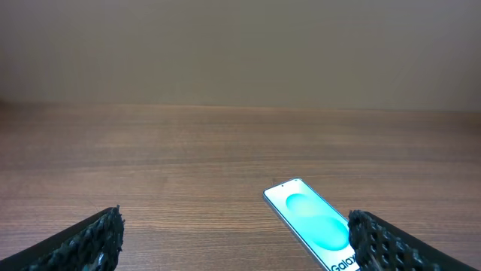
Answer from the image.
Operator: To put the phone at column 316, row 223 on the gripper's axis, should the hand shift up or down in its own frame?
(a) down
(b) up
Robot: (a) down
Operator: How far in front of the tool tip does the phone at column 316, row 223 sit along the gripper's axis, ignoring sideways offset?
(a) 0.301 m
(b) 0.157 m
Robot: (b) 0.157 m
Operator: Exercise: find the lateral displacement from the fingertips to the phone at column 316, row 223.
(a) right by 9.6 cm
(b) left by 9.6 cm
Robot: (a) right by 9.6 cm
